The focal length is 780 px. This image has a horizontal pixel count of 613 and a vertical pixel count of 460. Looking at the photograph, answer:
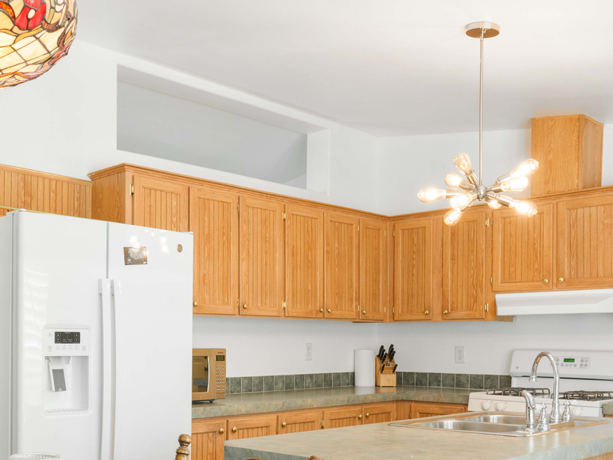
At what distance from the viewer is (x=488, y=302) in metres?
5.24

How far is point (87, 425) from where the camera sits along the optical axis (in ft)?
10.1

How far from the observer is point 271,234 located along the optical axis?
15.4ft

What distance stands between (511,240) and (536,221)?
18cm

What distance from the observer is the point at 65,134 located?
385 centimetres

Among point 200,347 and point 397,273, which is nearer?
point 200,347

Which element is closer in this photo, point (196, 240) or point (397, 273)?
point (196, 240)

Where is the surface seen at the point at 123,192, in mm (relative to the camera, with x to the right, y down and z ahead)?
(-895, -177, 3795)

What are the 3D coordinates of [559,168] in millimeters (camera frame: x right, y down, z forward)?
(1470, -330, 5073)

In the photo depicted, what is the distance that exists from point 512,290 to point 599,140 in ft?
3.39

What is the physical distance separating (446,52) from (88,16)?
1.70 m

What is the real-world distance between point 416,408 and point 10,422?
280 centimetres

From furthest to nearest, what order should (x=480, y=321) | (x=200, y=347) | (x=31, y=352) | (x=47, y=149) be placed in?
(x=480, y=321) > (x=200, y=347) > (x=47, y=149) > (x=31, y=352)

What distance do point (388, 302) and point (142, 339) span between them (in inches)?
101

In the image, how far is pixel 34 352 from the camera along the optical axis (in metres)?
2.95

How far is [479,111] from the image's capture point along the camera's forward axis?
4909 millimetres

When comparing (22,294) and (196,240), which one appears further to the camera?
(196,240)

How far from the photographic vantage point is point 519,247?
5.17m

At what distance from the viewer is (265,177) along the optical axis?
607 centimetres

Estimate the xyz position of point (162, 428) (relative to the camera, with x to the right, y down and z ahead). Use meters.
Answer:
(-0.64, 0.89, 3.38)

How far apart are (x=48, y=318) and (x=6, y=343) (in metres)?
0.19

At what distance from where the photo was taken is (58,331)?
3.05 meters

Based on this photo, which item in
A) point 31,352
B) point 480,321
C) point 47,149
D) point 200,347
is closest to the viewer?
point 31,352
